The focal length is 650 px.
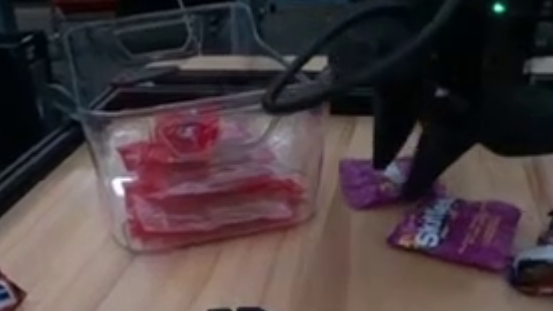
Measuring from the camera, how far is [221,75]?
71.0cm

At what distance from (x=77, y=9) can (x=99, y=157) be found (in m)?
3.295

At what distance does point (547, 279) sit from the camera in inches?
15.01

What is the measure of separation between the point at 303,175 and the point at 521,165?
0.594 ft

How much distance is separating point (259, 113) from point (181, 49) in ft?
0.929

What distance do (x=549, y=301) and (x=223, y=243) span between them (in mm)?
197

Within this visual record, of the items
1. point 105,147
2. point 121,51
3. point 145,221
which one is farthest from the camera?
point 121,51

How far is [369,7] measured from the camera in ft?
1.337

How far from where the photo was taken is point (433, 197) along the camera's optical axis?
1.575 feet

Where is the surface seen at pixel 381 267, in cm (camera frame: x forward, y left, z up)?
(41.3, -6.3, -7.0)

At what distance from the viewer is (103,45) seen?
2.085ft

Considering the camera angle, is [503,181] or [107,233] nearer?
[107,233]

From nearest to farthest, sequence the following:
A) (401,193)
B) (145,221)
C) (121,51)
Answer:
1. (145,221)
2. (401,193)
3. (121,51)

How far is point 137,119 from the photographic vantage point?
0.399 m

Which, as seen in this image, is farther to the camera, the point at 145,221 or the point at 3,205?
the point at 3,205

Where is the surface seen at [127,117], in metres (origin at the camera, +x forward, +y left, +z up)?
(0.396, 0.092, 0.024)

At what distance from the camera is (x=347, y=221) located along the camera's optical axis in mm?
462

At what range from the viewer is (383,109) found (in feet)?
1.554

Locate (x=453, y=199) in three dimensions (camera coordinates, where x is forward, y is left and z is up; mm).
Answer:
(469, -119, -31)

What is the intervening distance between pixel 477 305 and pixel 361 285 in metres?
0.064

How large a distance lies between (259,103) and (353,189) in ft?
0.372

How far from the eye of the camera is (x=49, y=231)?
1.509 ft
